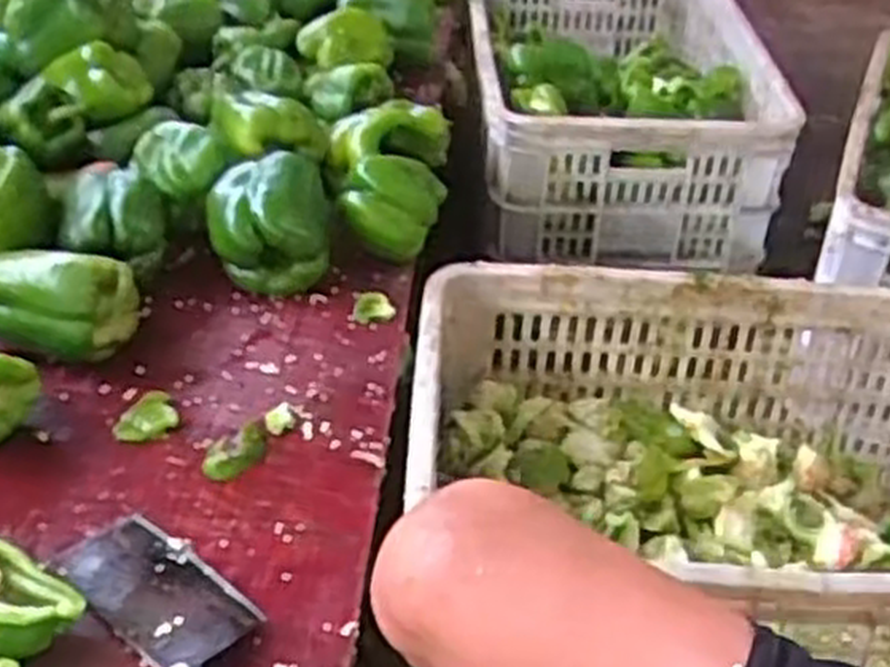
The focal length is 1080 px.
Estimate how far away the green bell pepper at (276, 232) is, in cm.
85.7
